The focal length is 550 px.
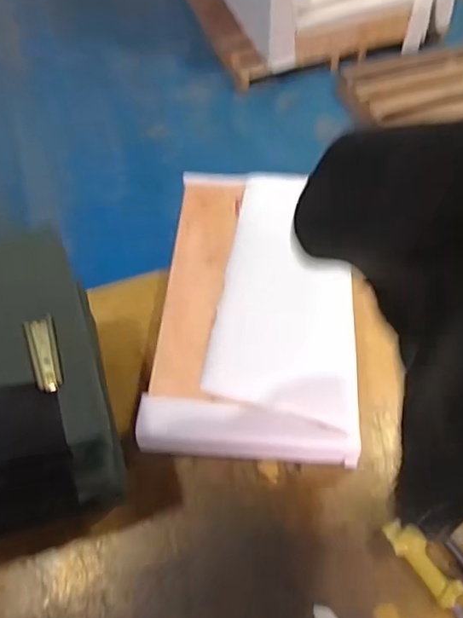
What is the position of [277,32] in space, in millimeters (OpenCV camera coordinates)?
(211, -1259, 2527)

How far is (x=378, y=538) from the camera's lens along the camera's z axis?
1.032m

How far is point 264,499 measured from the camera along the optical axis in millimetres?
1073

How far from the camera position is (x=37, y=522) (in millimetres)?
1027

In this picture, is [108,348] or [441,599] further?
[108,348]

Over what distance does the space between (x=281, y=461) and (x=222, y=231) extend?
0.586 metres

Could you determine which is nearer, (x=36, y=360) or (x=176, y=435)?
(x=36, y=360)

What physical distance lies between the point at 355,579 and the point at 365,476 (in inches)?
7.80

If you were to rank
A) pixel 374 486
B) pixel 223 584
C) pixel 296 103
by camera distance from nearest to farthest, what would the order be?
pixel 223 584 < pixel 374 486 < pixel 296 103

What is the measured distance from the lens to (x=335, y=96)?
2.732 metres

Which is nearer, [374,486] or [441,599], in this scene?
[441,599]

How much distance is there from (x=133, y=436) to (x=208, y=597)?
326 mm

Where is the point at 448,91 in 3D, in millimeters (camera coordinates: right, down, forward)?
(978, -980, 2465)

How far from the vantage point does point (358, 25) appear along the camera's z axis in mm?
2611

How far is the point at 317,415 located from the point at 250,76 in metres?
2.098

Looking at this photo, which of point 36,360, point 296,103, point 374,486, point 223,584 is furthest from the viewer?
point 296,103

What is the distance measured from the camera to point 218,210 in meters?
1.415

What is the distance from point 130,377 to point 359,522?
57.7 cm

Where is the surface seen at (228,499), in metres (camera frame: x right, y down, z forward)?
(-0.007, 0.379, 1.073)

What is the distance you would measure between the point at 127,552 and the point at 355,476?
0.475 m

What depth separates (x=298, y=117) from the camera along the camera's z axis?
8.858 feet

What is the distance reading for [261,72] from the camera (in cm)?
271.4

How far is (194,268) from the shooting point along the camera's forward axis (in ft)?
4.292
